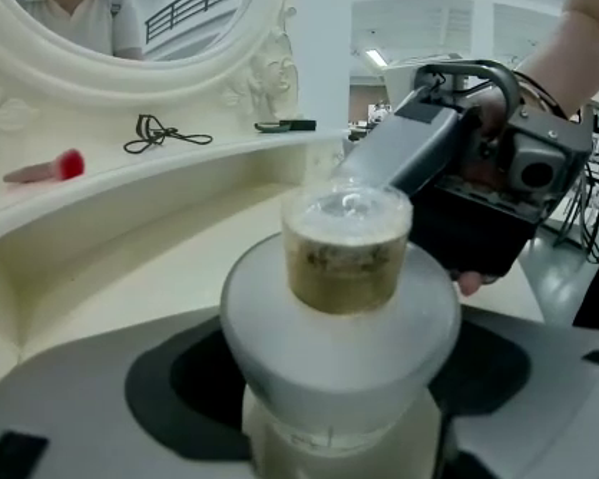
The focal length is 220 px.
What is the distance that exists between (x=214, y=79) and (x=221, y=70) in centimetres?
1.9

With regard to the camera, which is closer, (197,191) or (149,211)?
(149,211)

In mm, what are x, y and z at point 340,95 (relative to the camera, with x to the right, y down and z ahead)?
(138, -520, 659)

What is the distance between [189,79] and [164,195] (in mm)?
143

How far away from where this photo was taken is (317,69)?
0.472 m

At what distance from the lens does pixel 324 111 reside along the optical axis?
1.911 ft

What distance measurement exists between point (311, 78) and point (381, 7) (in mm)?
2849

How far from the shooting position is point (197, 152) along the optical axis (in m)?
0.158

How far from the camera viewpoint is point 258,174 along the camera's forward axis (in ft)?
1.208

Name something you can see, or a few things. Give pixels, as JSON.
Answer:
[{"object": "small bottle", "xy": [347, 253]}, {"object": "white container", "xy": [338, 337]}]

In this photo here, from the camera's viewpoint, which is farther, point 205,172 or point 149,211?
point 205,172

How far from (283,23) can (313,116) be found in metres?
0.259

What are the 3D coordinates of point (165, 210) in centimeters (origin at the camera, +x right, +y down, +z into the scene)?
(-16.4, -3.0, 24.7)

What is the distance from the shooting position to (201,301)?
14.5cm

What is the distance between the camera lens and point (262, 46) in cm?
27.8

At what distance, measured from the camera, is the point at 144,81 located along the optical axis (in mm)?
163

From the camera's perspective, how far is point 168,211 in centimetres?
25.1

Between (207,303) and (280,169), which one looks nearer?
(207,303)
